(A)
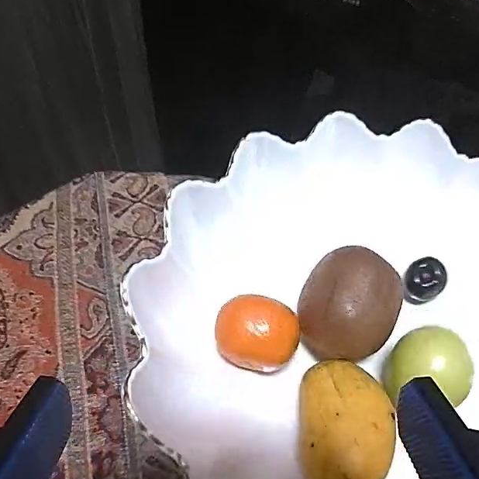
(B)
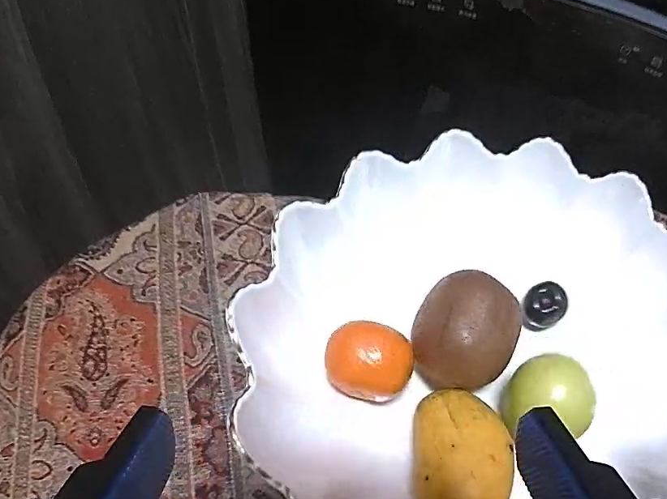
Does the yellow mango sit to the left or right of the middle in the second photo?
right
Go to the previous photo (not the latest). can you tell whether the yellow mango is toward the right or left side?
right
